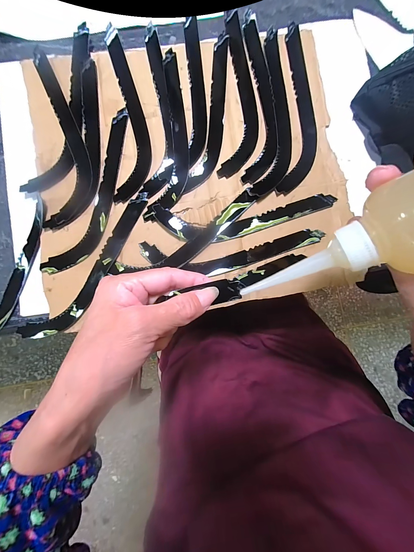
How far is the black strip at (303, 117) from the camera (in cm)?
28.9
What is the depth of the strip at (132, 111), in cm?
28.6
